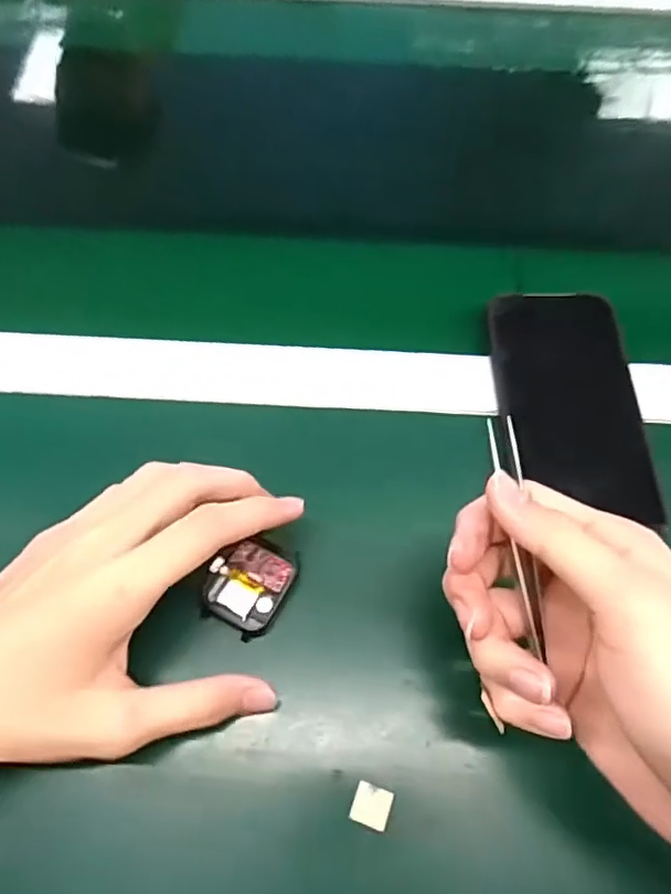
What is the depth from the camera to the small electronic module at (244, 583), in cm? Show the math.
Edges: (270, 542), (224, 622)
True span parallel to the image plane ≈ 4.5 cm
Apparent span = √((270 - 224)² + (622 - 542)²) = 92 px
Focal length ≈ 630 px
Depth = focal length · true span / apparent span = 630 · 4.5 / 92 = 30.8 cm
